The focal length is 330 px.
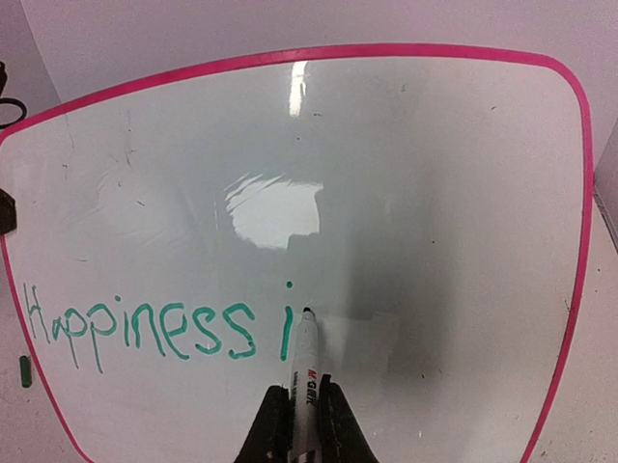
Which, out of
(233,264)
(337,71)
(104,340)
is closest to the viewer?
(337,71)

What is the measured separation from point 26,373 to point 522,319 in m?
0.488

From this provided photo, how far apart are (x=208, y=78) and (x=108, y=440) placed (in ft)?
0.838

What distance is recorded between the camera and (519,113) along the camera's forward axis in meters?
0.118

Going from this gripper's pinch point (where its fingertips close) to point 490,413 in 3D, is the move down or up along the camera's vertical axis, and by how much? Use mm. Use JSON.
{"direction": "down", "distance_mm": 49}

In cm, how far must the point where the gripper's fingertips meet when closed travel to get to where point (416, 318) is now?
7.0

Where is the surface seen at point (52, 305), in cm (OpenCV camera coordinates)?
(-16.1, 4.7, 17.1)

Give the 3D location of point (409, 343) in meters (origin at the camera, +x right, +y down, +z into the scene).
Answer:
(0.051, 0.052, 0.144)

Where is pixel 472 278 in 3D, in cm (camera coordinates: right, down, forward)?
(7.7, 2.0, 13.5)

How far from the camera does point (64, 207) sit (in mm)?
156

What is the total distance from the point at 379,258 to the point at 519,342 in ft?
0.293

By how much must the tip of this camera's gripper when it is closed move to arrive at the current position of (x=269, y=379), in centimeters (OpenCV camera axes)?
(-1.8, 2.3, 6.4)

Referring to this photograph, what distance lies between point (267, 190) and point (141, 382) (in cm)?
13.9

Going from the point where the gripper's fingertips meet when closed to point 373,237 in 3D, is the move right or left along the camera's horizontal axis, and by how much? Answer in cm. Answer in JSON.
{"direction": "right", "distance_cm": 2.8}

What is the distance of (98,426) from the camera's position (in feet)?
0.615

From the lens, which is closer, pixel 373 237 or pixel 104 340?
pixel 373 237

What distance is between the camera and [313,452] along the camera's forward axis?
6.1 centimetres

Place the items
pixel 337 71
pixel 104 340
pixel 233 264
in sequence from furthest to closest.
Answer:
pixel 104 340, pixel 233 264, pixel 337 71

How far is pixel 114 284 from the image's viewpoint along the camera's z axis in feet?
0.524

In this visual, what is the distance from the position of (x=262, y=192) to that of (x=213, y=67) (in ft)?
0.199

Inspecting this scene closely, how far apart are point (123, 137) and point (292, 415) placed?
14.3 centimetres

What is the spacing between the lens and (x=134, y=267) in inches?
6.13

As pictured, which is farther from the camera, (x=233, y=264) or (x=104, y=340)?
(x=104, y=340)

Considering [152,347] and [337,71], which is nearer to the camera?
[337,71]

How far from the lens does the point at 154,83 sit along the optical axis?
135 millimetres

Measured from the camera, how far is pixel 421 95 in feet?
0.403

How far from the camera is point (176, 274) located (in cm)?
15.3
